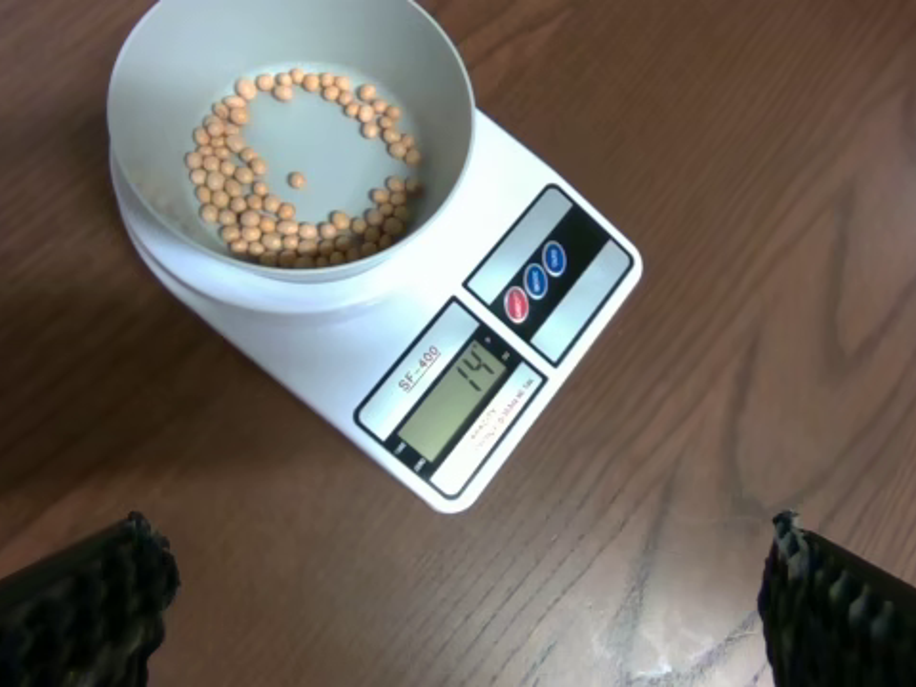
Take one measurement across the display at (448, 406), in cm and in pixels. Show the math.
True size ≈ 5.2 cm
Edge pixels: (415, 447), (492, 353)
Size in pixels = √((492 − 415)² + (447 − 353)²) = 122 px
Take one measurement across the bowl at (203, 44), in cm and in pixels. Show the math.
True size ≈ 11.7 cm
Edge pixels: (111, 141), (470, 141)
Size in pixels = 470 − 111 = 359 px
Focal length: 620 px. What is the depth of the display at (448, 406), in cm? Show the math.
Distance = focal length × true size ÷ size in pixels = 620 × 5.2 ÷ 122 = 26.4 cm
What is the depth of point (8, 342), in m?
0.253
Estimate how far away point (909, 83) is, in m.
0.373
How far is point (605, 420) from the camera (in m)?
0.289
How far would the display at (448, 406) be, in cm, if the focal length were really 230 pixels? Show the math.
Distance = focal length × true size ÷ size in pixels = 230 × 5.2 ÷ 122 = 9.8 cm
